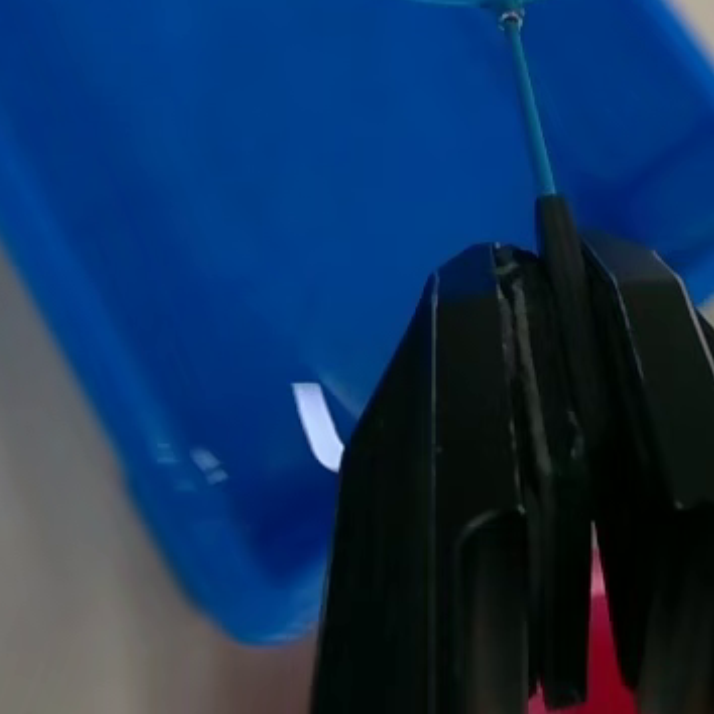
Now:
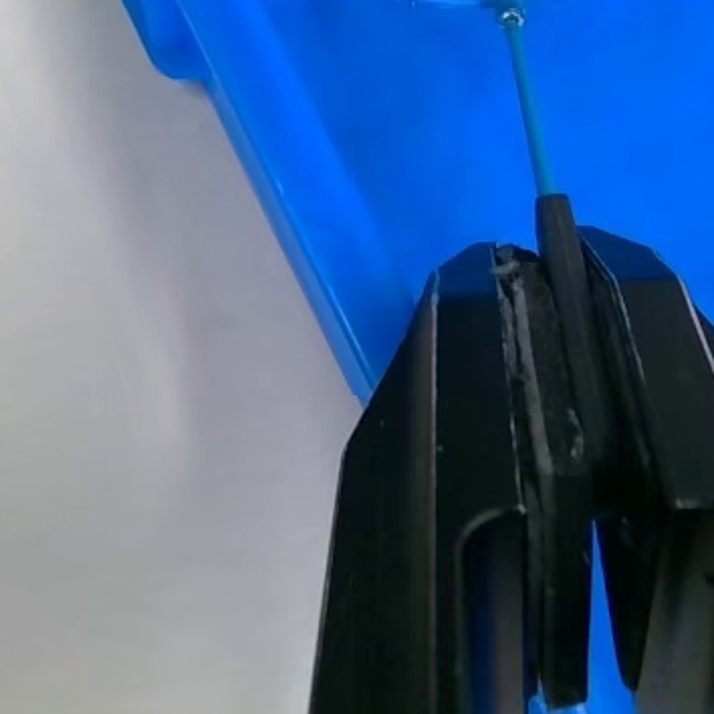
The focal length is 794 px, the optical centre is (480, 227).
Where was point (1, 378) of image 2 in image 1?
out of view
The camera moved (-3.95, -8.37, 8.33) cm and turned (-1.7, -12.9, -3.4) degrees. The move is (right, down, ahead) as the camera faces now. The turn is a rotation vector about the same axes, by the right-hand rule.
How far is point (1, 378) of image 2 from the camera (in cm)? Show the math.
Match in image 1: out of view, so can't triangulate
Depth by eye ≈ 15.5 cm
